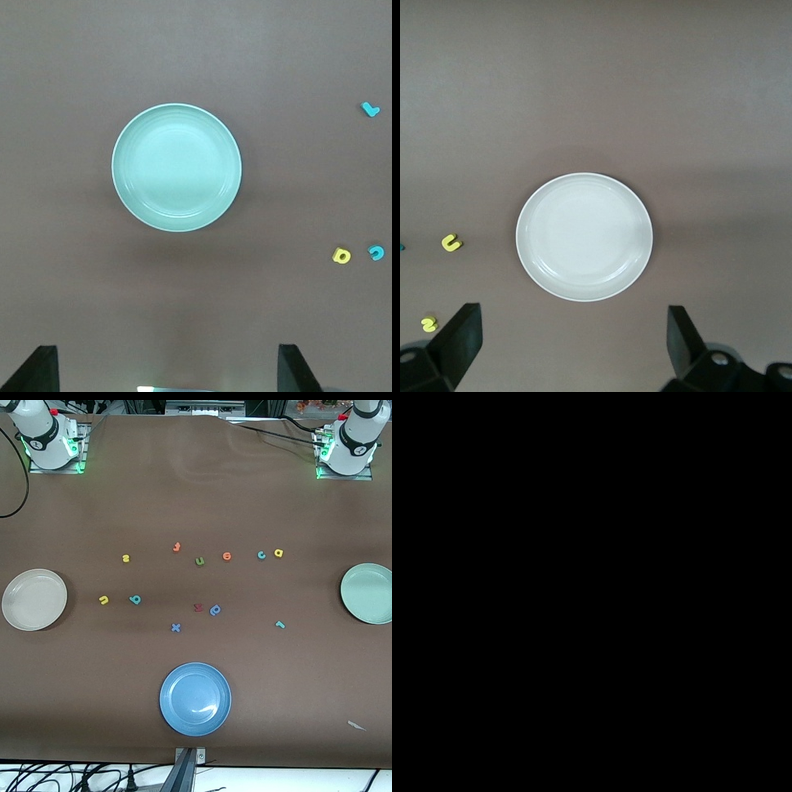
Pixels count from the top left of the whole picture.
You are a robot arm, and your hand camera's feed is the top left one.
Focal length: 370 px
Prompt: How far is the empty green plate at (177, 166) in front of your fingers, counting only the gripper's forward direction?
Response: 43 cm.

